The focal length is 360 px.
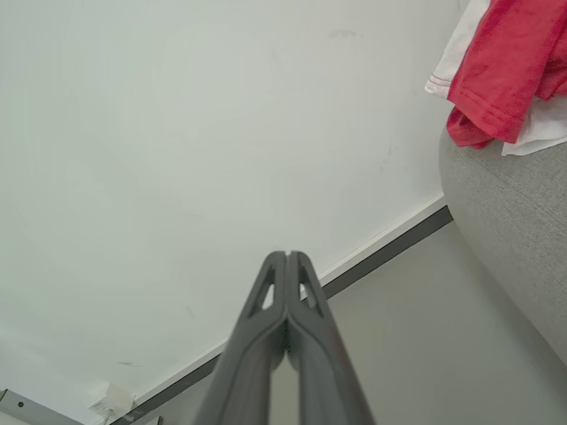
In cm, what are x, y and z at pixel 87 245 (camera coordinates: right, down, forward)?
(-40.6, 6.9, 75.1)

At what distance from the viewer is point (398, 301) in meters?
0.70

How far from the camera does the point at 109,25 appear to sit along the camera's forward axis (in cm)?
56.1

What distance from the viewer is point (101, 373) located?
3.112 ft

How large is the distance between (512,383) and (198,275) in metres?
0.61

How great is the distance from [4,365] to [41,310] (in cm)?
26.2

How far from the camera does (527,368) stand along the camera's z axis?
0.46 metres

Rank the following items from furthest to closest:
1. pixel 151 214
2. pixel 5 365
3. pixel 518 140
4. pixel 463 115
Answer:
pixel 5 365 → pixel 151 214 → pixel 463 115 → pixel 518 140

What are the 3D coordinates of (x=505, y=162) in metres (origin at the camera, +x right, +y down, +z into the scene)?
(0.182, -0.042, 0.294)

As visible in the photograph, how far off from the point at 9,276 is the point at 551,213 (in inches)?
37.97

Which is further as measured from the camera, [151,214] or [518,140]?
[151,214]

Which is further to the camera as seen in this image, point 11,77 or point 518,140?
point 11,77

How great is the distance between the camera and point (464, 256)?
0.66m

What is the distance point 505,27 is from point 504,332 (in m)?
0.44

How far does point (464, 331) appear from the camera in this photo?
562mm

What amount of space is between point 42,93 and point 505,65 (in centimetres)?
65.8

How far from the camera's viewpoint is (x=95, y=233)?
73.7 cm

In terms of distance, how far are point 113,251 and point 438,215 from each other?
67.5cm

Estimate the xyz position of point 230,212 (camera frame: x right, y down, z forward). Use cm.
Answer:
(-10.6, 0.1, 72.3)

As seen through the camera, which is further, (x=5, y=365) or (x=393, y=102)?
(x=5, y=365)

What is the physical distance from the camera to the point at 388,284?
2.450 feet

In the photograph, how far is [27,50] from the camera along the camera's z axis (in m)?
0.57

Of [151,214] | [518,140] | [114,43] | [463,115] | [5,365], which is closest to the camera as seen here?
[518,140]
